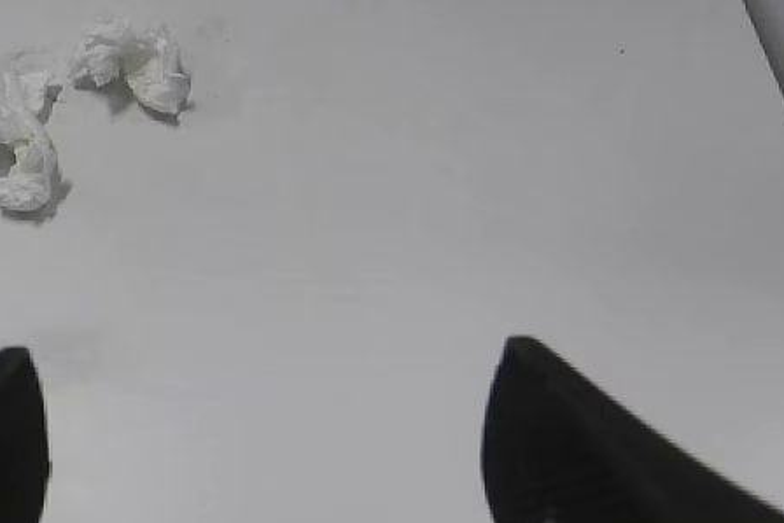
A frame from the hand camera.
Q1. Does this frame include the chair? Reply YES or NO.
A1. NO

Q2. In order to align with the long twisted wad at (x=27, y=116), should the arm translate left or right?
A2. Left!

